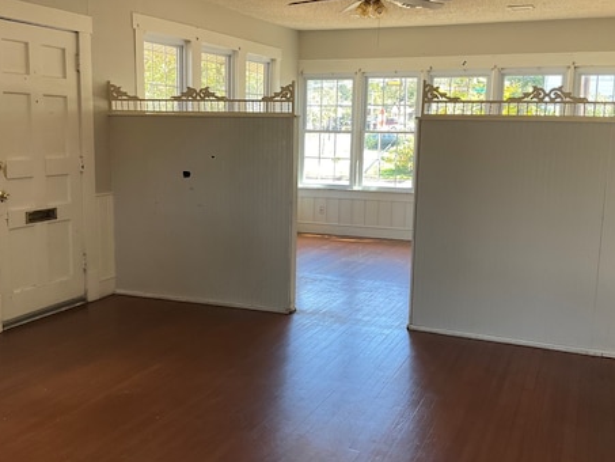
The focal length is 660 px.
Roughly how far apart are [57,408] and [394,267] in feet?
14.3

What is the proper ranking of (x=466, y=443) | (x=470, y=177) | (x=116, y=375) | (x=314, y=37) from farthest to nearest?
(x=314, y=37) → (x=470, y=177) → (x=116, y=375) → (x=466, y=443)

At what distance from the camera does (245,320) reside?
508 cm

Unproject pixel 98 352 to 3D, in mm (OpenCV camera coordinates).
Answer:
(-1368, 795, 4264)

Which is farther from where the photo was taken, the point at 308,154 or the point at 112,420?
the point at 308,154

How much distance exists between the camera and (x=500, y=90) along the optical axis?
823cm

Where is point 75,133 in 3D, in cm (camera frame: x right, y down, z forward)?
(-186, -78, 522)

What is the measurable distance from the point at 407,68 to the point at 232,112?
3.95 meters

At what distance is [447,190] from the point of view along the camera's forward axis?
15.3ft

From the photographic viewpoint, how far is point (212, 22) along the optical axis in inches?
272

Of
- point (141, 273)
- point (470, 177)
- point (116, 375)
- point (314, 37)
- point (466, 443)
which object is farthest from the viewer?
point (314, 37)

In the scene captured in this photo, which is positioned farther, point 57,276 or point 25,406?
point 57,276

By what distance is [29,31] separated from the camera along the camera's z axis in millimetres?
4719

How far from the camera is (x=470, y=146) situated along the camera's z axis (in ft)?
15.0

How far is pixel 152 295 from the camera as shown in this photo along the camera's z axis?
18.7 feet

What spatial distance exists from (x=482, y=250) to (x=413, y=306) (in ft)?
2.14

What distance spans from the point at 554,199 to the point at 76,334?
342 cm

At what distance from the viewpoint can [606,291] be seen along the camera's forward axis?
4.37 meters

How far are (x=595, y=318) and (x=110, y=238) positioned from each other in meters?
3.89

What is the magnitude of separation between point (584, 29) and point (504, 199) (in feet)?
13.8

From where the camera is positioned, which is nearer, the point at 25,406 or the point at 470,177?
the point at 25,406

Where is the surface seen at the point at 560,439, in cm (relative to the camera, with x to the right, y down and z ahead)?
(122, 101, 320)

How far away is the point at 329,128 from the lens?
915cm
